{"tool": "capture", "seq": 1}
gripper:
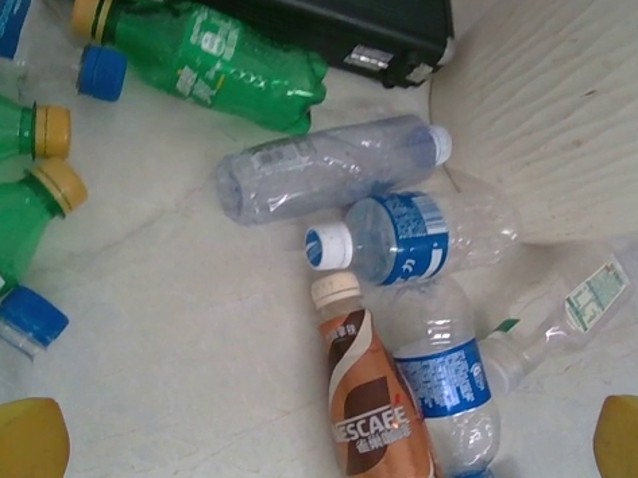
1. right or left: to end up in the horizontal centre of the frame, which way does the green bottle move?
Right
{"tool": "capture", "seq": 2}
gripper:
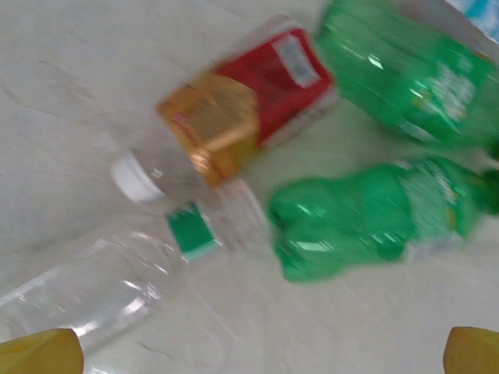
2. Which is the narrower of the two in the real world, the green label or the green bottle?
The green label
